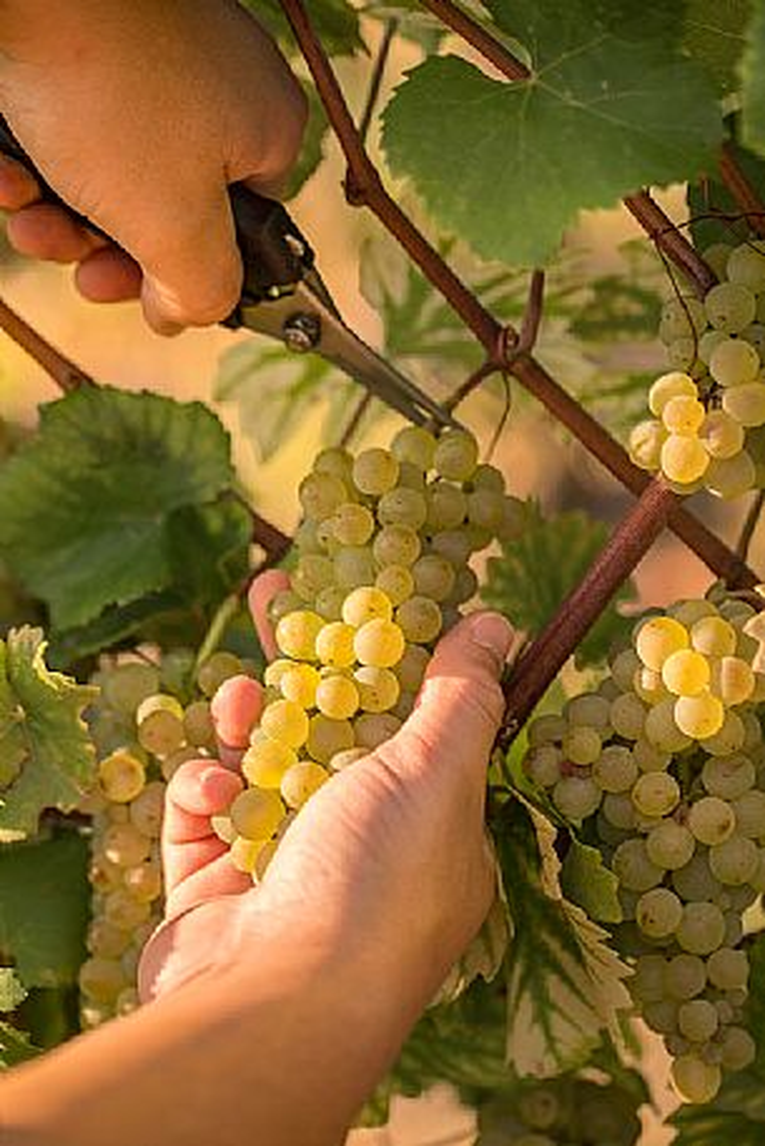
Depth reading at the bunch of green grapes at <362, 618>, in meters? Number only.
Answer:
0.849
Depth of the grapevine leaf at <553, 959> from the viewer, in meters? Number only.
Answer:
0.875
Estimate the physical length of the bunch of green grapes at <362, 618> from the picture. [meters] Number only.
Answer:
0.138
